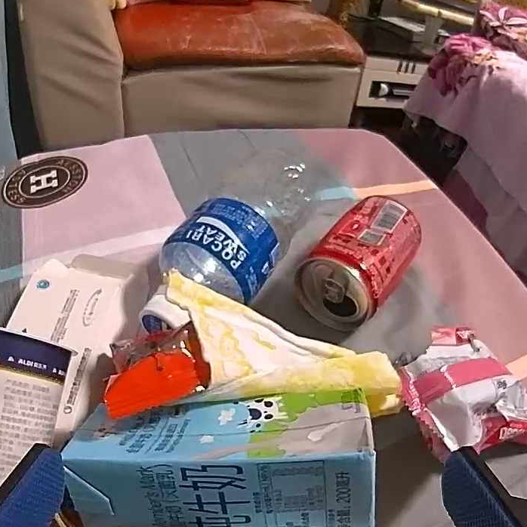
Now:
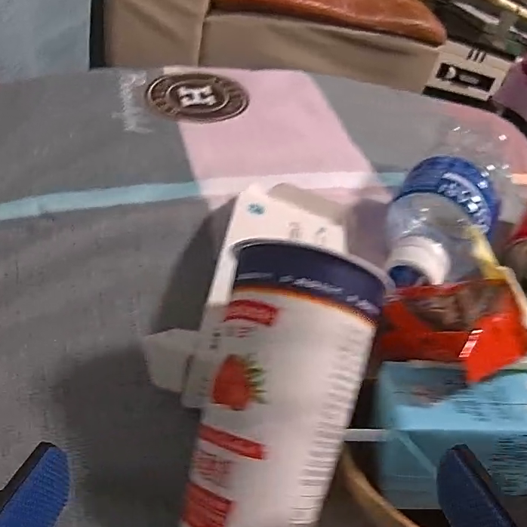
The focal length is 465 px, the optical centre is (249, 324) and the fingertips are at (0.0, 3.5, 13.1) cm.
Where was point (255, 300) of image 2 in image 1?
out of view
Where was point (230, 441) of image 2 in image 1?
out of view
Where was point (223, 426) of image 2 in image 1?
out of view
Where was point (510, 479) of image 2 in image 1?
[168, 505]
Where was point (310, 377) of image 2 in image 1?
out of view
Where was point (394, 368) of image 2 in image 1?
[99, 408]
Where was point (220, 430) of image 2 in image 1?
out of view
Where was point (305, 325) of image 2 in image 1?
out of view
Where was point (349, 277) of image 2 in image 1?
[9, 342]
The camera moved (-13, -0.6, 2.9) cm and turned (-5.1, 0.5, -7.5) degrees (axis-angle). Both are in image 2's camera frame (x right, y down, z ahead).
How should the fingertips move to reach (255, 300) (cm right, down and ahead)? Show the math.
Same point in image 1: out of view, so can't triangulate
Depth: about 14.2 cm
Right of the camera = (x - centre x) * depth / focal length = (255 - 249) * 14.2 / 465 = 0.2 cm
Down from the camera = (y - centre y) * depth / focal length = (300 - 324) * 14.2 / 465 = -0.7 cm
From the fingertips = (right, down, depth) - fingertips = (0.2, -0.7, 14.2) - (0.0, 3.5, 13.1) = (0.2, -4.2, 1.1) cm
Is that point where the fingertips would close? no
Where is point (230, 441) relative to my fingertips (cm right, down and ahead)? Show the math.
Same point in image 1: out of view, so can't triangulate
Depth: about 13.6 cm
Right of the camera = (x - centre x) * depth / focal length = (230 - 249) * 13.6 / 465 = -0.6 cm
Down from the camera = (y - centre y) * depth / focal length = (441 - 324) * 13.6 / 465 = 3.4 cm
From the fingertips = (right, down, depth) - fingertips = (-0.6, 3.4, 13.6) - (0.0, 3.5, 13.1) = (-0.6, -0.1, 0.5) cm
Is that point where the fingertips would close? maybe
